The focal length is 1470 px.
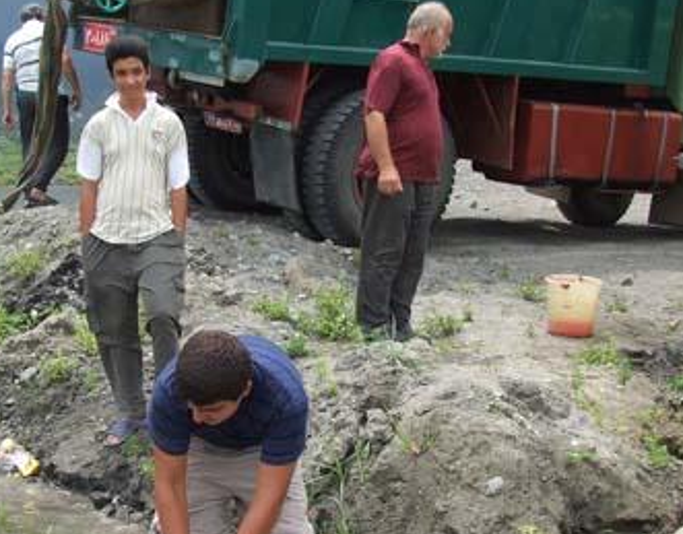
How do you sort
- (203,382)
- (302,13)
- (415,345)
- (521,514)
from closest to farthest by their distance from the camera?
(203,382)
(521,514)
(415,345)
(302,13)

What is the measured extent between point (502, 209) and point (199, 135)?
5555mm

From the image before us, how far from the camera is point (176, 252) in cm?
725

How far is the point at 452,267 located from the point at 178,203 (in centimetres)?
461

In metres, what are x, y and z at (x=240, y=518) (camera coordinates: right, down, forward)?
(-0.37, 0.92, 5.31)

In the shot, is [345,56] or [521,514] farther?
[345,56]

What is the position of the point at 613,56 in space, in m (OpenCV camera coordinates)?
(2.30, -1.77, 13.08)

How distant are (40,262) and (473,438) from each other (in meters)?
4.42

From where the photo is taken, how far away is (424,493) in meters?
6.48

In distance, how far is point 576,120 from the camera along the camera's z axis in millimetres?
12821

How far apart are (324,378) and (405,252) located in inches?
43.9

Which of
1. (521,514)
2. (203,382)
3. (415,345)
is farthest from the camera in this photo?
(415,345)

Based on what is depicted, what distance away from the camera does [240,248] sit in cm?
1059

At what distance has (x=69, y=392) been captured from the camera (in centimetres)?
842

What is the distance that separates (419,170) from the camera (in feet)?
26.5

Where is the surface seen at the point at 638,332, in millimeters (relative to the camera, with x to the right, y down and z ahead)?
(1838, 421, 9373)

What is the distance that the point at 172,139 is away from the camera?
717 cm

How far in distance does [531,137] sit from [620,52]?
1.22 metres

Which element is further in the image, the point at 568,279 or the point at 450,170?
the point at 450,170

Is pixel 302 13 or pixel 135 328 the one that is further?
pixel 302 13

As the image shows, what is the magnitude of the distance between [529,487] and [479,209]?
1087cm

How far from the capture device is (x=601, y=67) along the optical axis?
12992mm

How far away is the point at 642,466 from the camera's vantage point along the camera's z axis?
7.00 m
